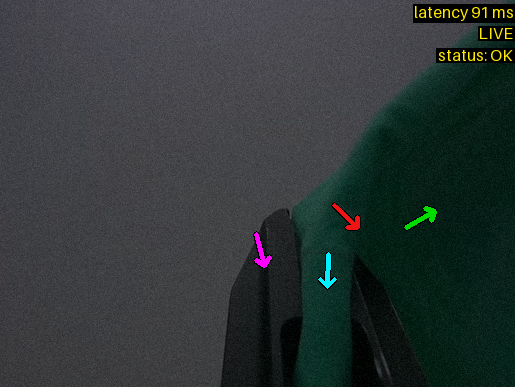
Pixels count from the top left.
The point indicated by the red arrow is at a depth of 3 in.
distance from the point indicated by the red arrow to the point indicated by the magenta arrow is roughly 1 in
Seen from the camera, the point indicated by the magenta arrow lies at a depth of 3 in.
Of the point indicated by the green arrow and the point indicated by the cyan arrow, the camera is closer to the point indicated by the cyan arrow.
